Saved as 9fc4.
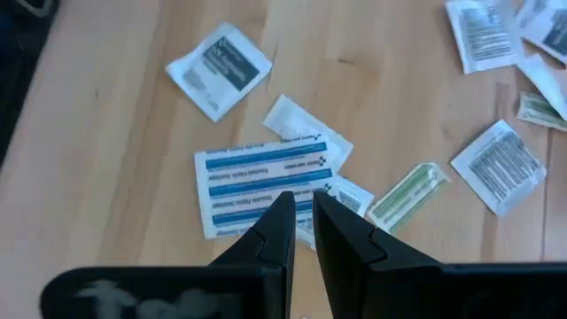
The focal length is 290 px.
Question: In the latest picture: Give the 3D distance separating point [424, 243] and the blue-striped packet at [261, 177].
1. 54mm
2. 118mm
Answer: 2

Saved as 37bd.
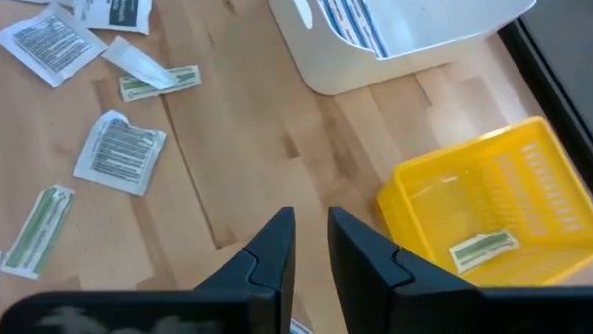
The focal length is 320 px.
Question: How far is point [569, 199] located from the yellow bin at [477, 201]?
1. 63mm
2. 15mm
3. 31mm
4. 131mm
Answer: 1

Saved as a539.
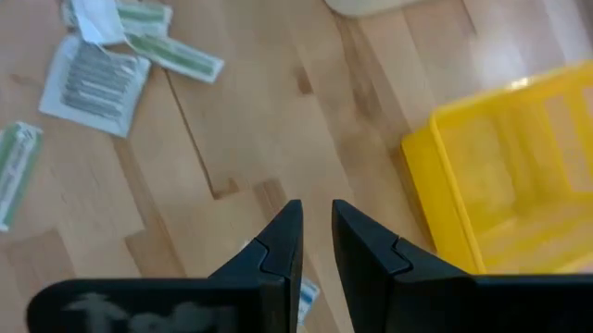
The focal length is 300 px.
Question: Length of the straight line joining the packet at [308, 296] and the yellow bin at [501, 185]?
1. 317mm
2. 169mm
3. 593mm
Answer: 2

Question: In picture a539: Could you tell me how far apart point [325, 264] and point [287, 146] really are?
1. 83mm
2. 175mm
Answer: 1

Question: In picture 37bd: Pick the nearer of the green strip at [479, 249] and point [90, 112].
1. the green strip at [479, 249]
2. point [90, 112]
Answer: 2

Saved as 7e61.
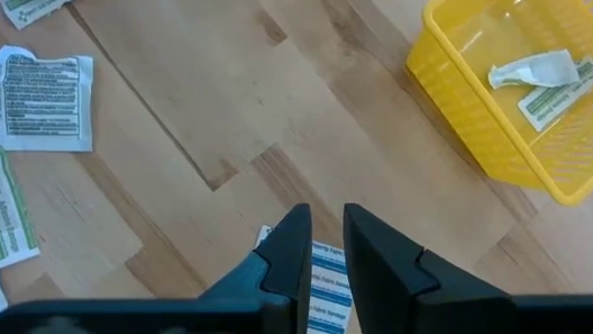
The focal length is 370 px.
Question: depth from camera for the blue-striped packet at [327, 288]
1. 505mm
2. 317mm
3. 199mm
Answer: 3

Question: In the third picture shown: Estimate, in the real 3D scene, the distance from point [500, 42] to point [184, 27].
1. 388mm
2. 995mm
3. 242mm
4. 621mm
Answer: 3

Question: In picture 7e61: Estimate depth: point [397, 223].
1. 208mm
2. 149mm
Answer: 1

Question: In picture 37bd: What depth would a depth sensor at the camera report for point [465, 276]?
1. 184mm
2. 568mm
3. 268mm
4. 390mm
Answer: 3

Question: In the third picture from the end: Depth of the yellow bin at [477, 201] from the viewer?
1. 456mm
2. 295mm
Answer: 2

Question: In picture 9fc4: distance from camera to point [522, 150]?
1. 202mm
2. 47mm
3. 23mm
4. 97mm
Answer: 1

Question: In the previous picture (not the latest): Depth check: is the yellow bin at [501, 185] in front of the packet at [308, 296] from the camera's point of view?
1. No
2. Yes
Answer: 1

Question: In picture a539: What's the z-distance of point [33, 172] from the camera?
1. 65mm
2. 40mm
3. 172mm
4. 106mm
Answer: 3

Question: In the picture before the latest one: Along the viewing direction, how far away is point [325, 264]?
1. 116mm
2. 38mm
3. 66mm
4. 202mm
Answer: 4

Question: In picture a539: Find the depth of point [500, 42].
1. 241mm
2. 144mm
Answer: 1

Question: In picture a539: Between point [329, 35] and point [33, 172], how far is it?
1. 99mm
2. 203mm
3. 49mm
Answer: 2

